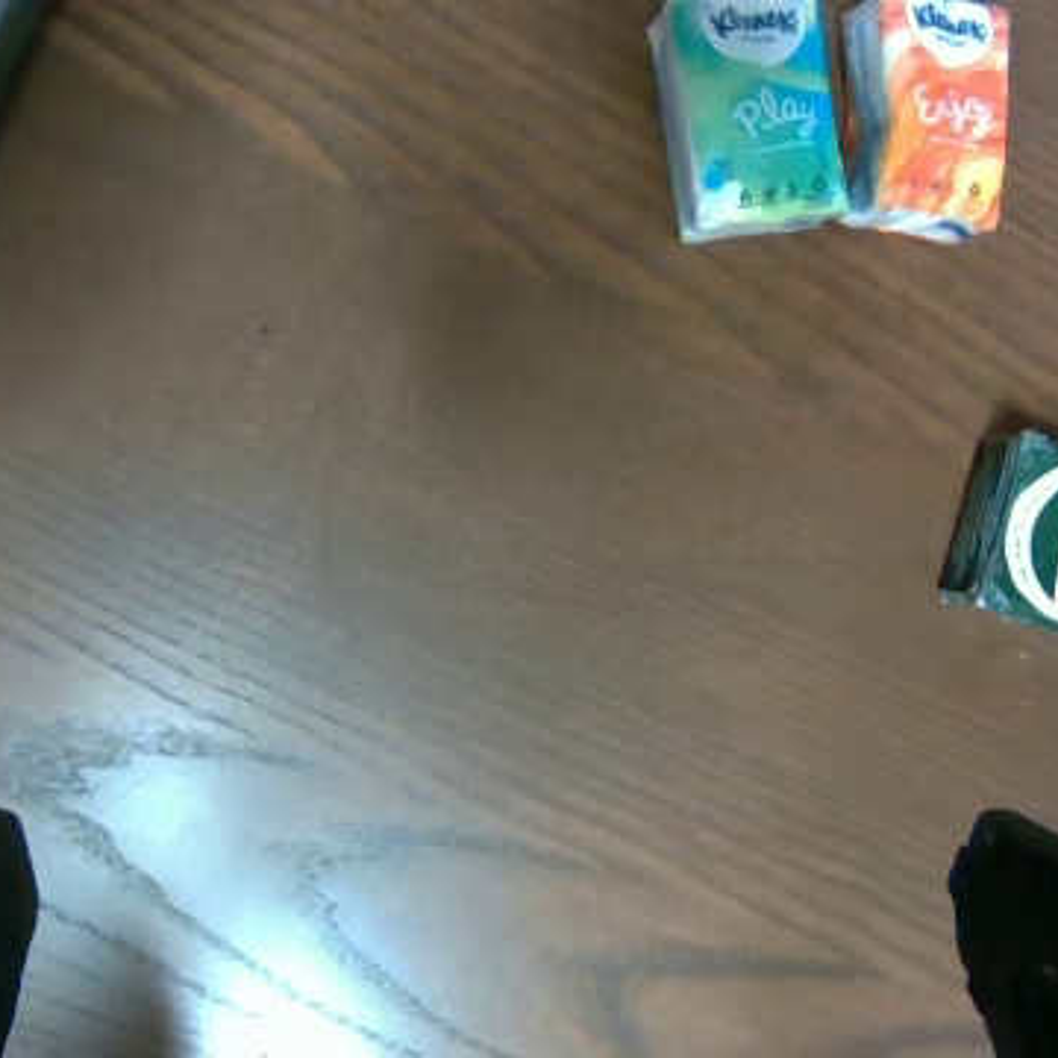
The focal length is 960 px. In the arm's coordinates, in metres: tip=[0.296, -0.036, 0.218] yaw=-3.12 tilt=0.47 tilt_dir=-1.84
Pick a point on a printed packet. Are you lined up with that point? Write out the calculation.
Printed packet: pixel (927, 45)
Spot straight below the gripper: (383, 623)
Gap right in the picture ≈ 0.168 m
Gap up in the picture ≈ 0.188 m
Picture right, in the arm's axes = (cos(yaw), sin(yaw)) = (cos(-3.12), sin(-3.12)) = (-1.000, -0.022)
Picture up, in the arm's axes = (-sin(yaw), cos(yaw)) = (0.022, -1.000)
Move = gap right × picture right + gap up × picture up = 0.168 × (-1.000, -0.022) + 0.188 × (0.022, -1.000) = (-0.164, -0.192) m
New position = tip + move = (0.296, -0.036) + (-0.164, -0.192) = (0.132, -0.228) m
Length of the move = √((-0.164)² + (-0.192)²) = 0.253 m
Lined up (within 0.02 m)? 0.253 ≥ 0.02, so no
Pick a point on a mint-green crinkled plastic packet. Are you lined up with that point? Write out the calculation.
Mint-green crinkled plastic packet: pixel (745, 57)
Spot straight below the gripper: (383, 623)
Gap right in the picture ≈ 0.110 m
Gap up in the picture ≈ 0.183 m
Picture right, in the arm's axes = (cos(yaw), sin(yaw)) = (cos(-3.12), sin(-3.12)) = (-1.000, -0.022)
Picture up, in the arm's axes = (-sin(yaw), cos(yaw)) = (0.022, -1.000)
Move = gap right × picture right + gap up × picture up = 0.110 × (-1.000, -0.022) + 0.183 × (0.022, -1.000) = (-0.106, -0.185) m
New position = tip + move = (0.296, -0.036) + (-0.106, -0.185) = (0.190, -0.221) m
Length of the move = √((-0.106)² + (-0.185)²) = 0.213 m
Lined up (within 0.02 m)? 0.213 ≥ 0.02, so no
